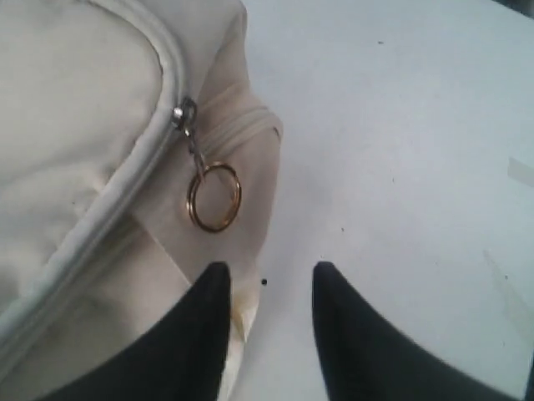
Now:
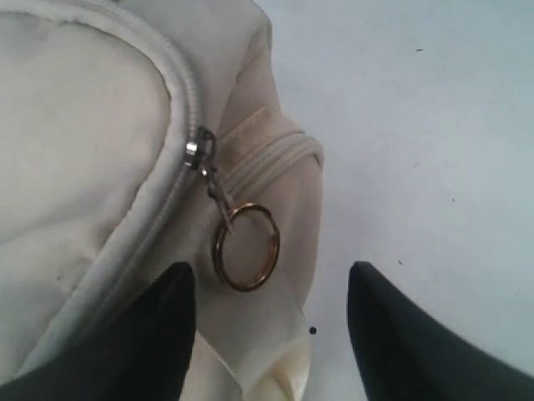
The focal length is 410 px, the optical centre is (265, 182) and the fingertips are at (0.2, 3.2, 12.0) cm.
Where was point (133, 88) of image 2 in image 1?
[132, 63]
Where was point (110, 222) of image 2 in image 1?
[113, 164]
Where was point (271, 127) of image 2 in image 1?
[241, 101]
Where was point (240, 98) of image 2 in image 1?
[217, 74]
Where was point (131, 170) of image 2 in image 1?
[130, 125]
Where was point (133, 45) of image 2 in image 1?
[134, 25]
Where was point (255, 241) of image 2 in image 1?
[221, 193]
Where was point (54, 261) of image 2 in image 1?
[68, 190]
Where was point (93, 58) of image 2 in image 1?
[100, 35]
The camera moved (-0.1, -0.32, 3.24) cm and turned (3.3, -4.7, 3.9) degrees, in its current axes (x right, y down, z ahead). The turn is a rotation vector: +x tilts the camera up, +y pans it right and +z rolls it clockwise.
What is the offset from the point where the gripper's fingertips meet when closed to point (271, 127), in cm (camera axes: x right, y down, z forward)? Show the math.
In image 1: (241, 101)
Lens distortion: small
Corrected for the turn = (241, 101) rotated by (-3.3, 4.7, -3.9) degrees = (270, 126)
Shift in x = 270 − 271 = -1 px, too small to triangulate
Depth ≈ 15.4 cm
Right of the camera = (x − centre x) × depth ÷ focal length = (271 − 265) × 15.4 ÷ 410 = 0.2 cm
Down from the camera = (y − centre y) × depth ÷ focal length = (127 − 182) × 15.4 ÷ 410 = -2.1 cm
Offset = (right, down, depth) − fingertips = (0.2, -2.1, 15.4) − (0.2, 3.2, 12.0) = (0.0, -5.3, 3.4) cm
Between the fingers? no
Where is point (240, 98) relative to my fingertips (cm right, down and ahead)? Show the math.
In image 1: (217, 74)
Lens distortion: small
Corrected for the turn = (217, 74) rotated by (-3.3, 4.7, -3.9) degrees = (245, 102)
Shift in x = 245 − 240 = 5 px, too small to triangulate
Depth ≈ 15.3 cm
Right of the camera = (x − centre x) × depth ÷ focal length = (240 − 265) × 15.3 ÷ 410 = -0.9 cm
Down from the camera = (y − centre y) × depth ÷ focal length = (98 − 182) × 15.3 ÷ 410 = -3.1 cm
Offset = (right, down, depth) − fingertips = (-0.9, -3.1, 15.3) − (0.2, 3.2, 12.0) = (-1.1, -6.3, 3.3) cm
Between the fingers? no
